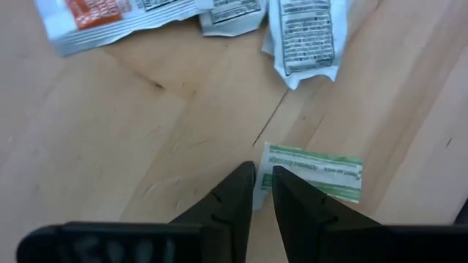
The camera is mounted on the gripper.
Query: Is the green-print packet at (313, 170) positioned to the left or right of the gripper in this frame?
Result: right
